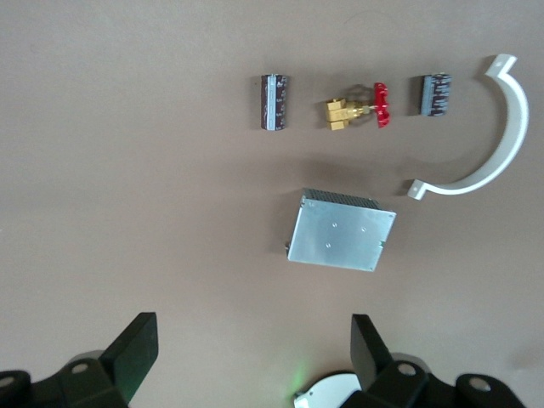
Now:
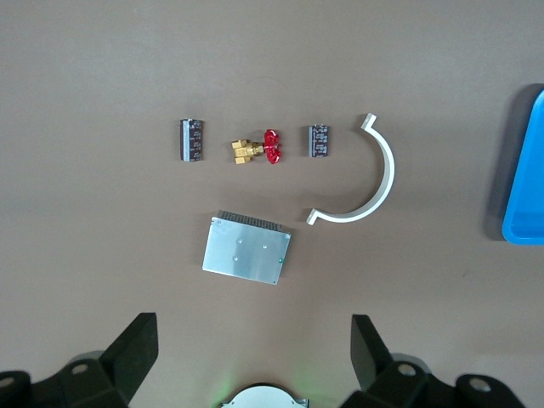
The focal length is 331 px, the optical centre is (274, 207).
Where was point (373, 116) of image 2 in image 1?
[512, 58]
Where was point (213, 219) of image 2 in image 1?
[304, 201]
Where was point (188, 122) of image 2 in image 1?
[274, 79]
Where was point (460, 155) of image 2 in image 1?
out of view
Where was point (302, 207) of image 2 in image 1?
[403, 178]
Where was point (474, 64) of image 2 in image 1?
out of view
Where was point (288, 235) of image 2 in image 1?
[392, 214]
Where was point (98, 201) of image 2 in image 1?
[154, 187]
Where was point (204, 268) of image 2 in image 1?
[290, 258]
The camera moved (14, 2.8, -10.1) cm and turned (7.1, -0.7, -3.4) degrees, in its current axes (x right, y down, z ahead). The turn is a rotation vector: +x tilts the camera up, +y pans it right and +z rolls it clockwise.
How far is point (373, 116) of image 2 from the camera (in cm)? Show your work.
In image 1: (512, 58)
Lens distortion: small
With the camera's turn undone = (512, 58) rotated by (-7.1, 0.7, 3.4) degrees = (515, 118)
Parallax in x = 515 - 373 = 142 px
Pixels from centre = 515 - 274 = 241 px
Depth = (focal length * move right - pixels from centre * move ahead) / parallax = (331 * 14 - 241 * (-10.1)) / 142 = (4634 - (-2434.1)) / 142 = 7068.1 / 142 = 49.8 cm
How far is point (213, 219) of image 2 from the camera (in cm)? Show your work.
In image 1: (304, 201)
Lens distortion: small
With the camera's turn undone = (304, 201) rotated by (-7.1, 0.7, 3.4) degrees = (307, 244)
Parallax in x = 307 - 213 = 94 px
Pixels from centre = 307 - 274 = 33 px
Depth = (focal length * move right - pixels from centre * move ahead) / parallax = (331 * 14 - 33 * (-10.1)) / 94 = (4634 - (-333.3)) / 94 = 4967.3 / 94 = 52.8 cm
